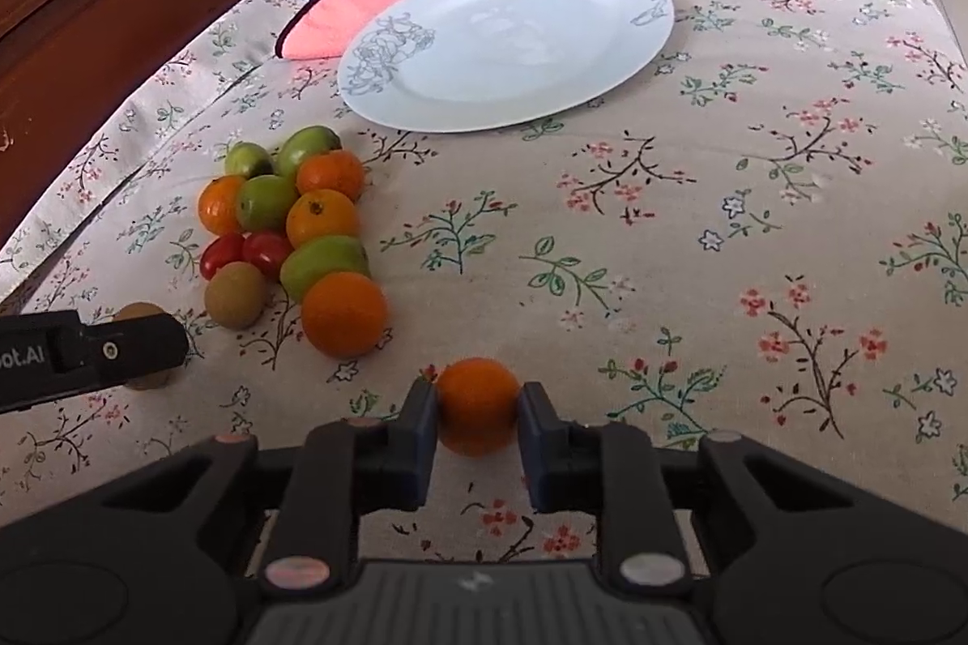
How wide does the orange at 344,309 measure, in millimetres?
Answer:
Close to 32 millimetres.
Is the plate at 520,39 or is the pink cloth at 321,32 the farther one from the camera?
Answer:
That would be the pink cloth.
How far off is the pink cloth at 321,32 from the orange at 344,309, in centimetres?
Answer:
Just about 28.5 centimetres.
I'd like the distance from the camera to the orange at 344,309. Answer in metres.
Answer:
I'd say 0.208 metres.
